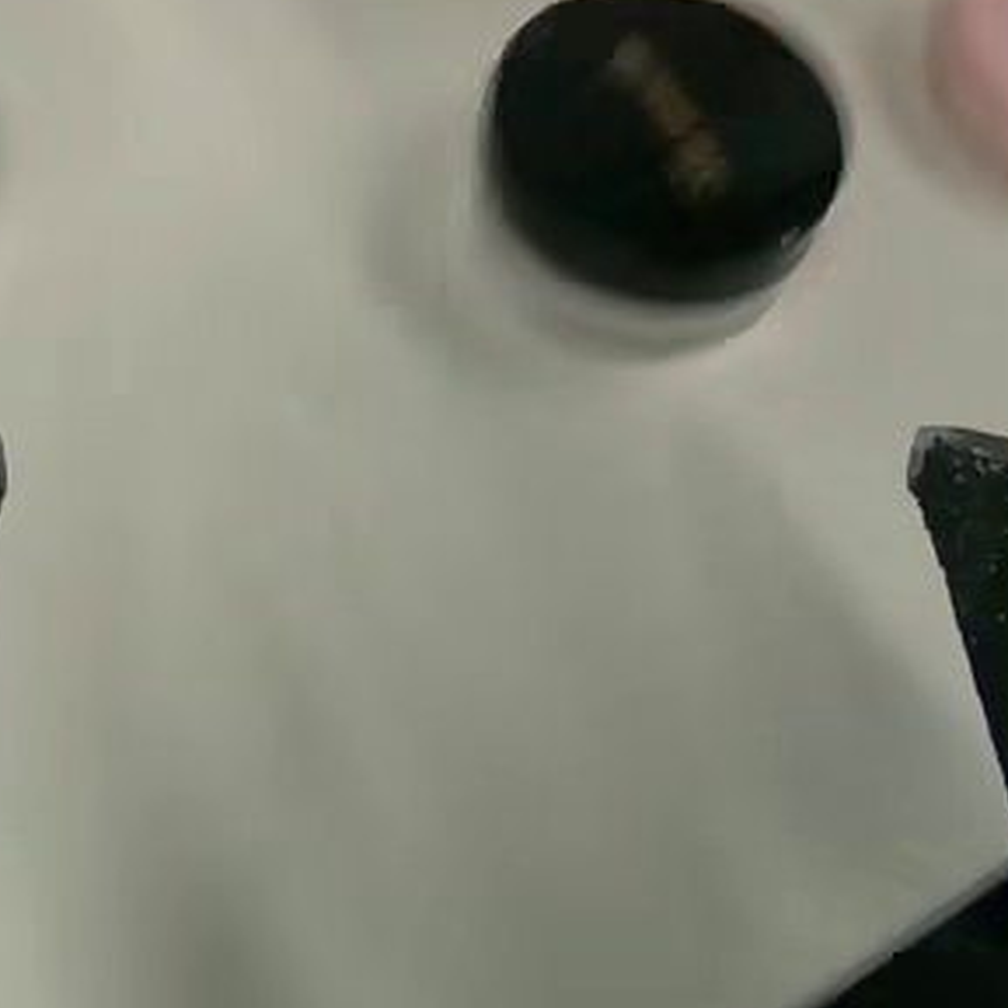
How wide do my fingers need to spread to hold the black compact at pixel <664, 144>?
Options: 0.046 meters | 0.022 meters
0.046 meters
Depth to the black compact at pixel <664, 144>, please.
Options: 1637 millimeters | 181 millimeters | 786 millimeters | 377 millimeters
181 millimeters
